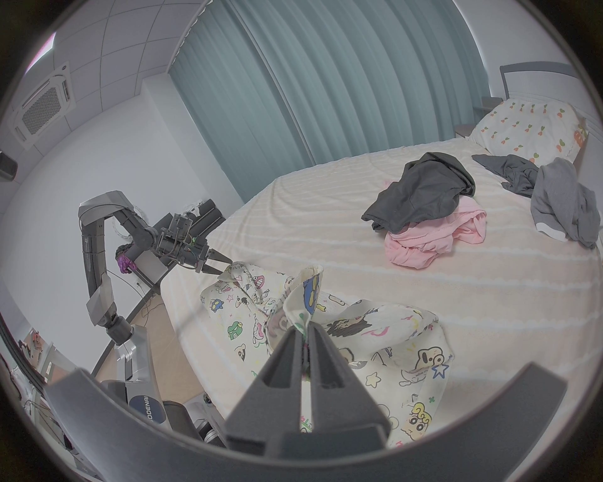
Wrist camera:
Q: closer one? pixel 231,157 / pixel 375,212
A: pixel 375,212
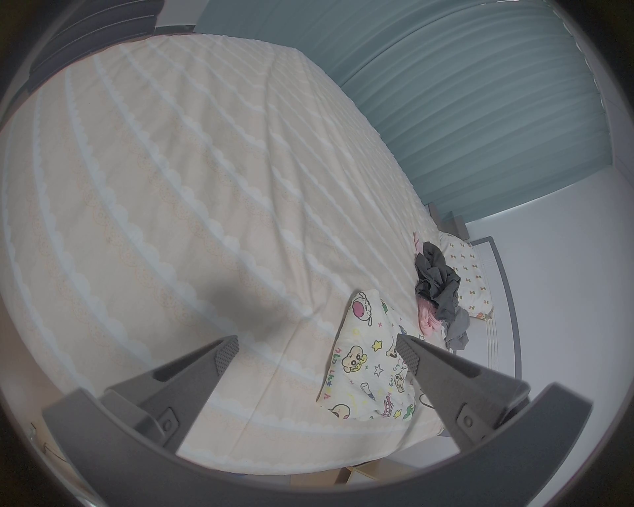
Q: closer one? pixel 215,375 / pixel 249,138
A: pixel 215,375
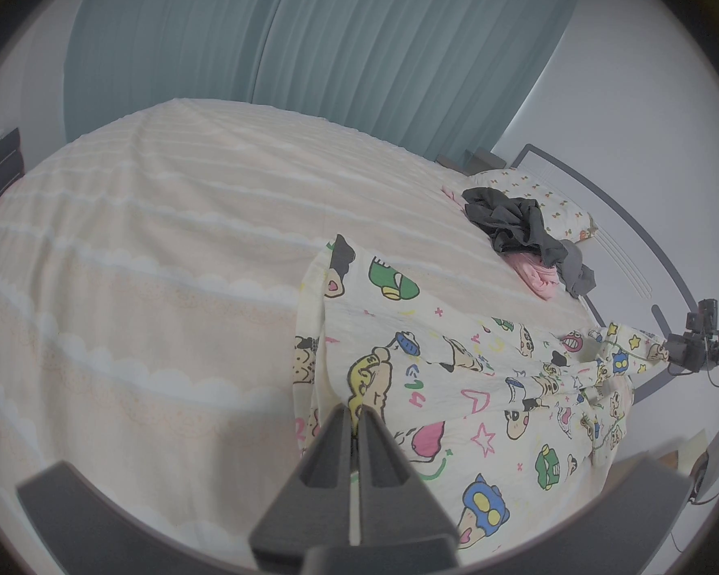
Q: closer one? pixel 392,188 / pixel 490,153
A: pixel 392,188
